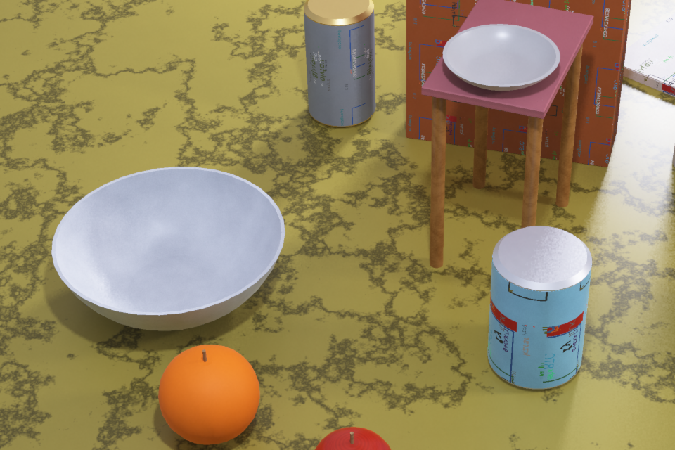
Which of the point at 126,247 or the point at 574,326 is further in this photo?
the point at 126,247

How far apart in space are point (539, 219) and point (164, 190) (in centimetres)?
33.3

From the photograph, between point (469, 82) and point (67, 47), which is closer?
point (469, 82)

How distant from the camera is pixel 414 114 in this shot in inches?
53.74

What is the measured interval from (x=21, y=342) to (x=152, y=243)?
148mm

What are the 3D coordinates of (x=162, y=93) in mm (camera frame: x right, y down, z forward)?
(-177, -133, 1457)

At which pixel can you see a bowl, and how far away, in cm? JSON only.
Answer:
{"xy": [501, 56], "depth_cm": 113.6}

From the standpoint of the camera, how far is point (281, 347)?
1165 millimetres

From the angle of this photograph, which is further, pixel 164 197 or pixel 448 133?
pixel 448 133

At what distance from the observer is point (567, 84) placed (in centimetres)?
121.5

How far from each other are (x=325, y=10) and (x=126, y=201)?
262 millimetres

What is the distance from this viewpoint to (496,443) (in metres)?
1.078

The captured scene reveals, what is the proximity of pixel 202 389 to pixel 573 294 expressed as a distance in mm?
280

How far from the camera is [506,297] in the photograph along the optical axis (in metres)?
1.071

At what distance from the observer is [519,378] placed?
3.647 feet

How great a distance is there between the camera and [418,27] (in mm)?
1304

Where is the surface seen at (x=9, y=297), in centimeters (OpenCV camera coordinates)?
(-27.8, 6.2, 122.2)

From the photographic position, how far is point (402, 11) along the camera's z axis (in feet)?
5.145
